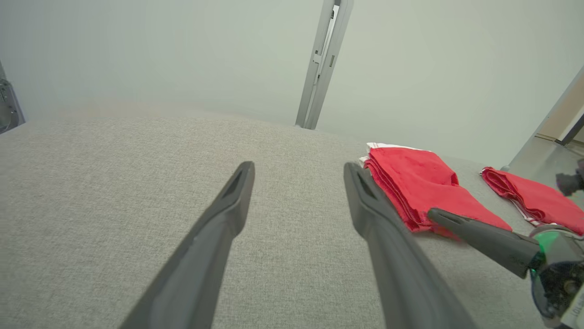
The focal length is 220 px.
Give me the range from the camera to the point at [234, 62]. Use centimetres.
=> 71.2
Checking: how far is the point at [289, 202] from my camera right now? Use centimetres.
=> 27.9
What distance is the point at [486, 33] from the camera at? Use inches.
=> 27.1
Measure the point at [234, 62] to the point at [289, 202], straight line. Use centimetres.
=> 59.1
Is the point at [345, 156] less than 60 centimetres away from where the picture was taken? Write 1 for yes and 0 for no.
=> 1
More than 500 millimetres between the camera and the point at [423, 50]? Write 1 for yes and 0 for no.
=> 1
